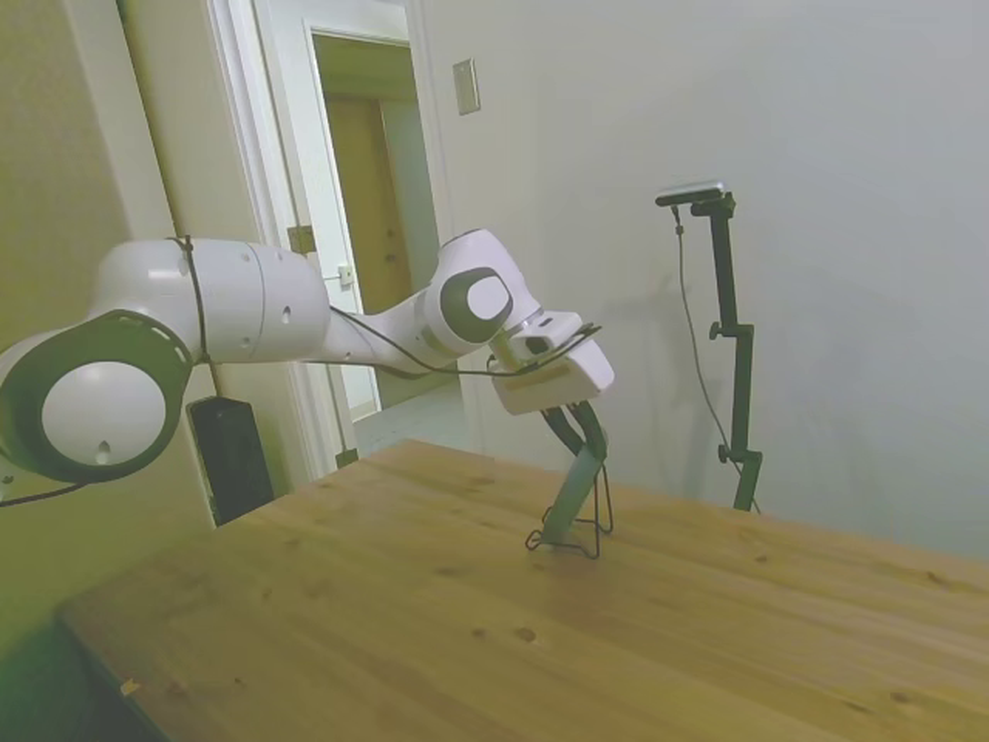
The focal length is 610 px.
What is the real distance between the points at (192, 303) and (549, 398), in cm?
46.6
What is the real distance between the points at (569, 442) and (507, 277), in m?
0.25
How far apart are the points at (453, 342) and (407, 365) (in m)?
0.09
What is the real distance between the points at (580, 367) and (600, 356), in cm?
3.4
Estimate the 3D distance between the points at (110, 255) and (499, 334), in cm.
43.1
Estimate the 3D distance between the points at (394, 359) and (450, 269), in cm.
13.2
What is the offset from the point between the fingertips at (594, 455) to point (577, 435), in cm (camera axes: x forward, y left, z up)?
1.3, 2.2, 2.7
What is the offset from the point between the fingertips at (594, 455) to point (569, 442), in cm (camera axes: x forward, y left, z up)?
0.5, 3.4, 1.7
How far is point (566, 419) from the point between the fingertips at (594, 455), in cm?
6.2
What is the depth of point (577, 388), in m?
0.76
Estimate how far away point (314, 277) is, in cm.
56.1
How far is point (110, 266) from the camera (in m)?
0.46
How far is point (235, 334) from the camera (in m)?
0.51
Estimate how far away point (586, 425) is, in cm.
80.4
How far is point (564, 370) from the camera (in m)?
0.77
